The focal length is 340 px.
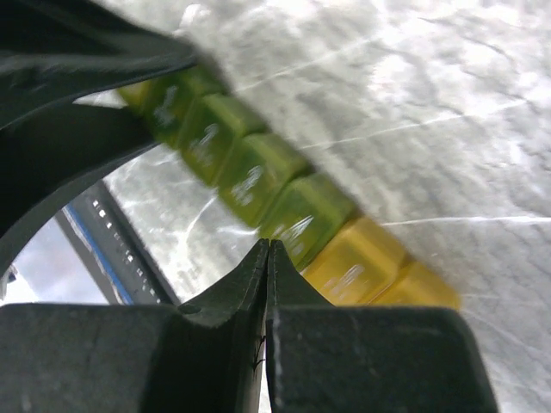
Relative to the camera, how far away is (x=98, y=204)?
324 mm

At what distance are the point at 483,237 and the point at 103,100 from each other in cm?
25.1

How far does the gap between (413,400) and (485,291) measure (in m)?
0.128

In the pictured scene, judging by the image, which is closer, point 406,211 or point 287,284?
point 287,284

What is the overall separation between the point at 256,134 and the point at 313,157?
29 millimetres

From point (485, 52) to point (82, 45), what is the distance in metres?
0.143

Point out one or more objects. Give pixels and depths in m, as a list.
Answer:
- strip (258, 176): 0.150 m

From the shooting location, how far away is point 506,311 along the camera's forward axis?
0.433 feet

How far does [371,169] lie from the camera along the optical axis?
0.145 m

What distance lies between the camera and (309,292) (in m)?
0.089

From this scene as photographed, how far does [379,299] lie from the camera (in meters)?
0.138

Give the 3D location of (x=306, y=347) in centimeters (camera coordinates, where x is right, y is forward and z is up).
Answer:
(0.2, 3.1, -1.3)

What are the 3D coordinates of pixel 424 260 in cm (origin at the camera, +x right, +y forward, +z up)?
(6.1, 14.5, -2.4)

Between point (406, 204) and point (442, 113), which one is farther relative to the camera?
point (406, 204)

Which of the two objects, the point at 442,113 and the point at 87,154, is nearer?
the point at 442,113

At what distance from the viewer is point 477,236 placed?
12.9 centimetres

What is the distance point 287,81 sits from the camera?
0.502ft

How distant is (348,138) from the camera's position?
146 mm
